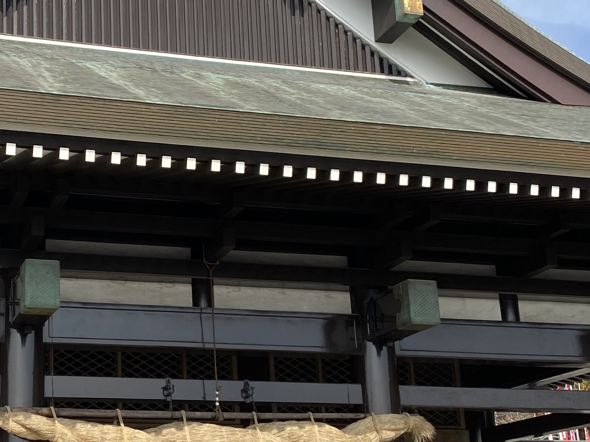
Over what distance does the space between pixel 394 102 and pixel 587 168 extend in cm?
334

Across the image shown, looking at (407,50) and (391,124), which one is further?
(407,50)

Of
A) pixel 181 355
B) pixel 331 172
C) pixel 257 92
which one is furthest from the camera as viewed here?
pixel 181 355

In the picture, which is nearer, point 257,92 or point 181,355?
point 257,92

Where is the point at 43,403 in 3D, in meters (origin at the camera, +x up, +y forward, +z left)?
(-2.18, 11.64, 2.99)

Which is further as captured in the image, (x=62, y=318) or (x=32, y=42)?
(x=32, y=42)

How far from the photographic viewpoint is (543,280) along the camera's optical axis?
14907 millimetres

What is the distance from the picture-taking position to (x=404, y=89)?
16.4 m

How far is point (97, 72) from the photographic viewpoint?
12790 millimetres

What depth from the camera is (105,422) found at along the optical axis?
45.1ft

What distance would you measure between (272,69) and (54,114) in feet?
20.9

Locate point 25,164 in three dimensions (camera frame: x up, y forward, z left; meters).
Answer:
(0.63, 10.62, 2.90)

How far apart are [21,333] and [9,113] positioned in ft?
10.2

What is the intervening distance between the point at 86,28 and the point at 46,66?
2.47 meters

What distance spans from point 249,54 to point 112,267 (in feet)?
16.6

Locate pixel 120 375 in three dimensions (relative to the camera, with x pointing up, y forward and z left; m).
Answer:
(-2.39, 15.28, 2.69)

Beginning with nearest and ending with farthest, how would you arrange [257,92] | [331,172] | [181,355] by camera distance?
[331,172] → [257,92] → [181,355]

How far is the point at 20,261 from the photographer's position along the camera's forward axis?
1186 centimetres

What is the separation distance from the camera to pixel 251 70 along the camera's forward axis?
15640 millimetres

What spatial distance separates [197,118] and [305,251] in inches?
155

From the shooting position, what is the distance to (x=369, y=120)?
12457 mm

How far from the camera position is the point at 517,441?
26760 mm

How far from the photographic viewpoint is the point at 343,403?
44.1ft
